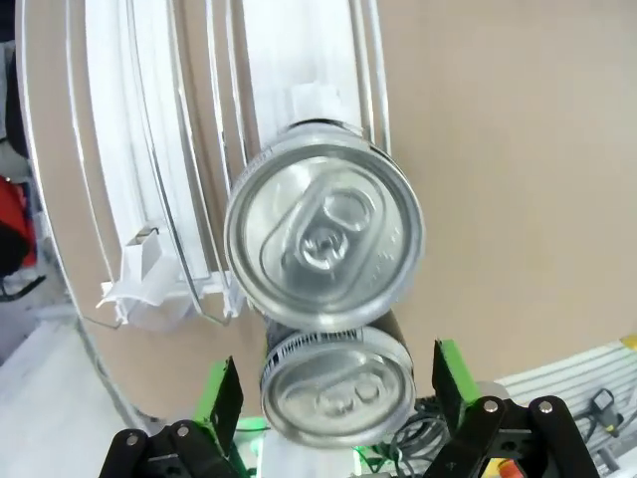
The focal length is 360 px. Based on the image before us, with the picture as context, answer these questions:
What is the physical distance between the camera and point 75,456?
1.095 m

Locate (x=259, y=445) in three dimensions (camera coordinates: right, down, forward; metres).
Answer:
(-0.103, 0.294, 0.505)

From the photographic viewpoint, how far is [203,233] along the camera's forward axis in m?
0.242

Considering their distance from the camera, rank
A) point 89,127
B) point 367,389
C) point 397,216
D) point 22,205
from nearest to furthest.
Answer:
point 397,216
point 367,389
point 89,127
point 22,205

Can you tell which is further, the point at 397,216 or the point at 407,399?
the point at 407,399

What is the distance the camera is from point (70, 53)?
18.5cm

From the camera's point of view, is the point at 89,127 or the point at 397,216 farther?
the point at 89,127

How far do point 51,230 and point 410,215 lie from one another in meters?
0.291

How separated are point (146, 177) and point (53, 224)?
0.106 m

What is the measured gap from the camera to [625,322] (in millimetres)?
305

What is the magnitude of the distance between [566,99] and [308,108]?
0.199 metres

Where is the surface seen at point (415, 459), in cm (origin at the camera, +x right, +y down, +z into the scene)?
(14.5, 32.3, 50.3)

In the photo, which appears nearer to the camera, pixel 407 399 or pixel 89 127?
pixel 407 399

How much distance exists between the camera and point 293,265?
0.325ft

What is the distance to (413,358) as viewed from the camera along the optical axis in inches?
11.82

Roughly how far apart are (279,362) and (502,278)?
22.7 cm

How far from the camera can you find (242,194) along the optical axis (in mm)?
92

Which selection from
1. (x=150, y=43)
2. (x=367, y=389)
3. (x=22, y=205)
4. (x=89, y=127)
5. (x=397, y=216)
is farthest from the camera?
(x=22, y=205)

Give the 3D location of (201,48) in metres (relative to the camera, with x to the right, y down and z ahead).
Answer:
(-0.080, -0.135, 0.196)

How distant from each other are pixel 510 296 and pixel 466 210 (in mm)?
92

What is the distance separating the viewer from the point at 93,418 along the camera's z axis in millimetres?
1275

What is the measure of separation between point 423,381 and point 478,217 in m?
0.159

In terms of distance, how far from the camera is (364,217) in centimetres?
9.4
